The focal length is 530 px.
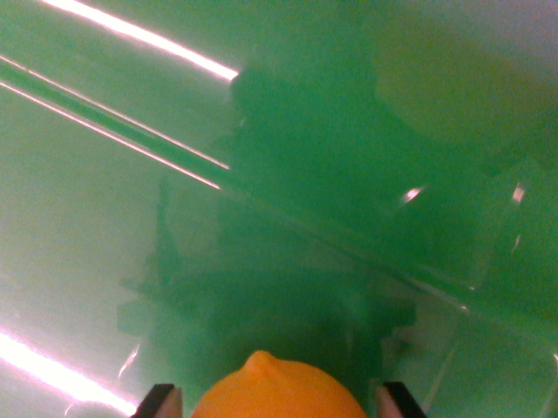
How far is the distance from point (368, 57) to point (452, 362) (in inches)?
3.85

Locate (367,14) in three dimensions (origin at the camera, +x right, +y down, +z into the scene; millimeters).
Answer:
(25, -60, 161)

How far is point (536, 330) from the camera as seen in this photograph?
0.17 m

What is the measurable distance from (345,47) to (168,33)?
0.174ft

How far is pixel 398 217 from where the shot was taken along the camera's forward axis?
0.541 ft

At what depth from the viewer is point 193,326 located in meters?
0.16

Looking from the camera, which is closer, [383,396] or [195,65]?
[383,396]

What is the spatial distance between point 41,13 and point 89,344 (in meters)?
0.10

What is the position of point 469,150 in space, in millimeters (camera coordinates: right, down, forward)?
(57, -20, 164)

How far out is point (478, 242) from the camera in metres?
0.17

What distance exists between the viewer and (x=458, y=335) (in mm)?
167

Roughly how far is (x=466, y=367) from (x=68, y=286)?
0.12m

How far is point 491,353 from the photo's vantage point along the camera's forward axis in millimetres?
168

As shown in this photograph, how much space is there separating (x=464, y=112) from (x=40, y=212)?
0.13m

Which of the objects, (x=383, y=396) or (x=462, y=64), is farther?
(x=462, y=64)

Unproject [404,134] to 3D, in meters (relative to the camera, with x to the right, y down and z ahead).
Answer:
(0.037, -0.025, 0.164)

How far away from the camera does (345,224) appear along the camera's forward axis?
0.16m

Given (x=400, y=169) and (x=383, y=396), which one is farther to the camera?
(x=400, y=169)

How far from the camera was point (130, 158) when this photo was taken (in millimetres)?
161

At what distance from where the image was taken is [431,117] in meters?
0.16

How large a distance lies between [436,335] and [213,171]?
0.09 metres
